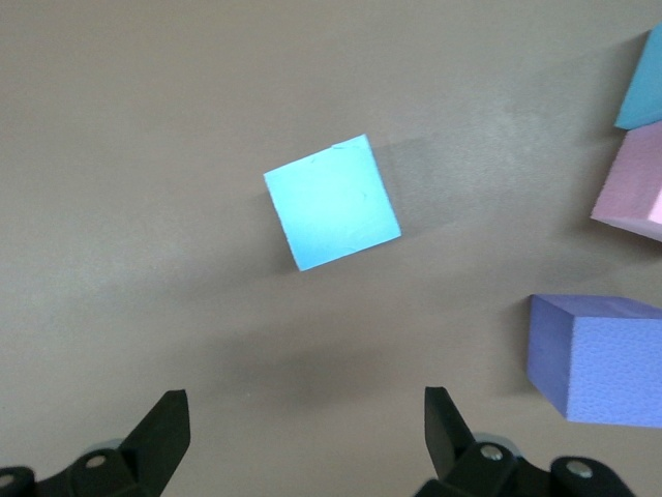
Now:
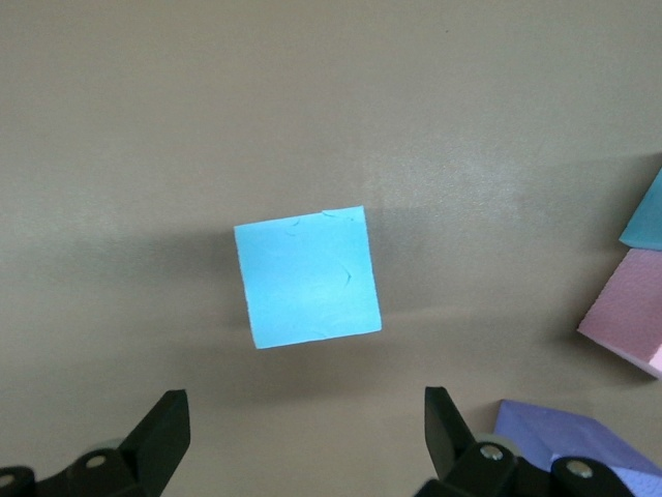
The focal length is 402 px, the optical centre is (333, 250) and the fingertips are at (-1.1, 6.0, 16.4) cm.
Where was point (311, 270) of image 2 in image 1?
[332, 196]
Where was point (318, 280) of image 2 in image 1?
[339, 204]
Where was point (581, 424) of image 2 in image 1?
[610, 300]
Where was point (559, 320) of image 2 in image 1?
[571, 212]
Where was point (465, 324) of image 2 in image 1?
[483, 231]
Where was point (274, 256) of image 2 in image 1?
[300, 191]
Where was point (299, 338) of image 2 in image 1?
[333, 255]
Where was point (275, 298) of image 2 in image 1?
[307, 226]
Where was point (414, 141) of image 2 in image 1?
[405, 79]
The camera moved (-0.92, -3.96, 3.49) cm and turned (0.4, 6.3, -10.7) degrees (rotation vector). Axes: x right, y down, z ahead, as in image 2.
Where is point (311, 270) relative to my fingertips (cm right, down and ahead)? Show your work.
Same point in image 1: (332, 196)
Lens distortion: small
Without the rotation = (332, 196) rotated by (-0.4, -6.3, 10.7) degrees = (298, 195)
Parallax in y = 195 - 270 = -75 px
Pixels from centre = 195 - 250 = -55 px
Depth = (focal length * move down - pixels from centre * move ahead) / parallax = (402 * (-3.96) - (-55) * 3.49) / (-75) = (-1591.92 - (-191.95)) / (-75) = -1399.97 / (-75) = 18.7 cm
Right of the camera = (x - centre x) * depth / focal length = (311 - 333) * 18.7 / 402 = -1.0 cm
Down from the camera = (y - centre y) * depth / focal length = (270 - 250) * 18.7 / 402 = 0.9 cm
Offset = (right, down, depth) - fingertips = (-1.0, 0.9, 18.7) - (-1.1, 6.0, 16.4) = (0.1, -5.1, 2.3) cm
Between the fingers? no
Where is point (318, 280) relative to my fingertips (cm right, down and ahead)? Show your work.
Same point in image 1: (339, 204)
Lens distortion: small
Without the rotation = (339, 204) rotated by (-0.4, -6.3, 10.7) degrees = (303, 204)
Parallax in y = 204 - 280 = -76 px
Pixels from centre = 204 - 250 = -46 px
Depth = (focal length * move down - pixels from centre * move ahead) / parallax = (402 * (-3.96) - (-46) * 3.49) / (-76) = (-1591.92 - (-160.54)) / (-76) = -1431.38 / (-76) = 18.8 cm
Right of the camera = (x - centre x) * depth / focal length = (318 - 333) * 18.8 / 402 = -0.7 cm
Down from the camera = (y - centre y) * depth / focal length = (280 - 250) * 18.8 / 402 = 1.4 cm
Offset = (right, down, depth) - fingertips = (-0.7, 1.4, 18.8) - (-1.1, 6.0, 16.4) = (0.4, -4.6, 2.4) cm
Between the fingers? no
